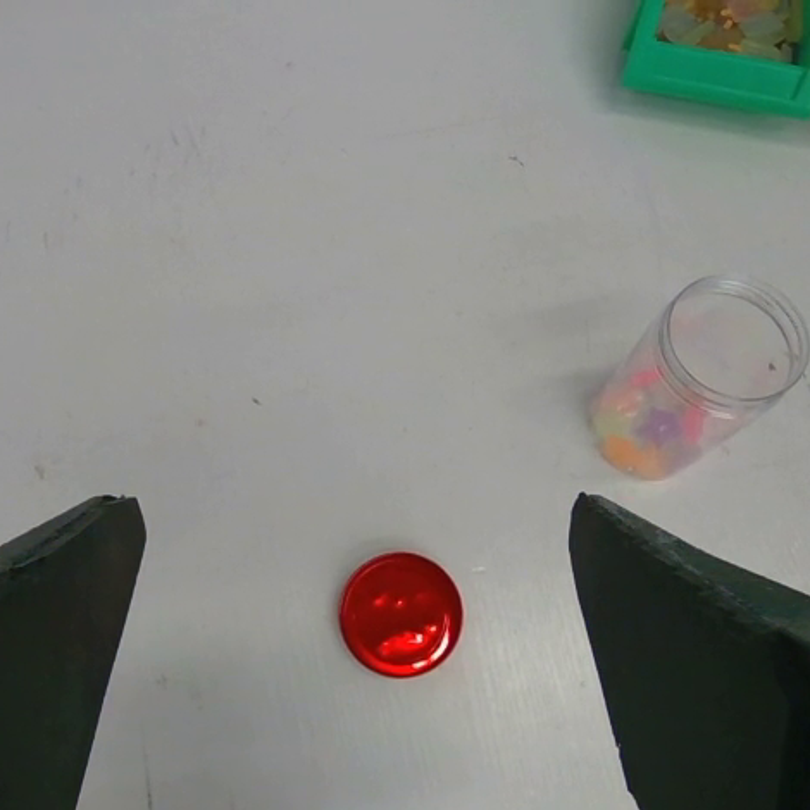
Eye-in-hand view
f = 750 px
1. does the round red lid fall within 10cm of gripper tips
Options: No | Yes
No
